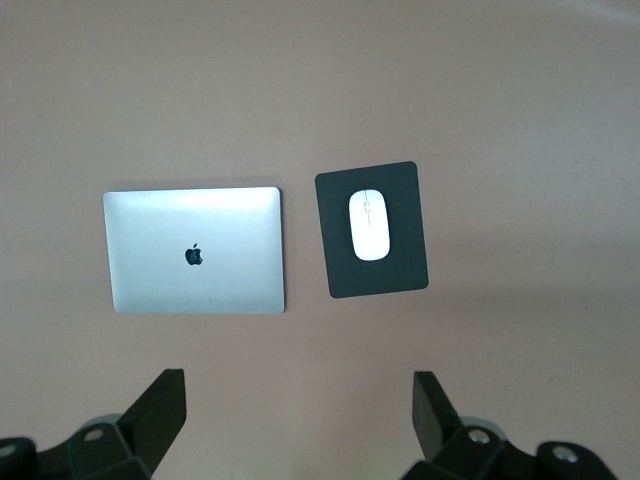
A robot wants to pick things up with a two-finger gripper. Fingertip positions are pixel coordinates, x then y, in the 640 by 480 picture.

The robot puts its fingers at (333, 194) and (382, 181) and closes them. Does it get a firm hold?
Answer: No

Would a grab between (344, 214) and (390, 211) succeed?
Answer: Yes

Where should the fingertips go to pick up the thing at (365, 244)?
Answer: [[345, 227], [393, 222]]

